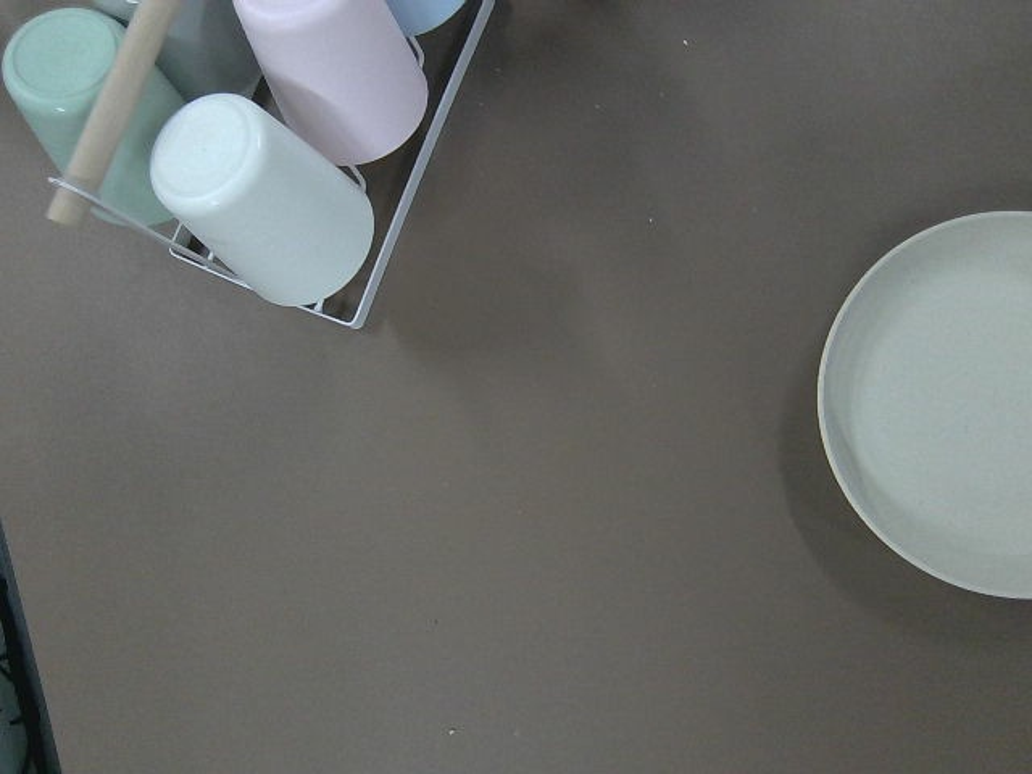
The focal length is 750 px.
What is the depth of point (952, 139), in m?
0.426
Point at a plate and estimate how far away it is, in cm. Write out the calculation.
Position in the image: (926, 363)
Opposite edges: (924, 231), (924, 570)
Apparent size = 570 - 231 = 339 px
Physical size ≈ 17.9 cm
Distance = focal length × physical size / apparent size = 750 × 17.9 / 339 = 39.6 cm
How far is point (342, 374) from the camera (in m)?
0.456
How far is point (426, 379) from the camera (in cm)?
44.9
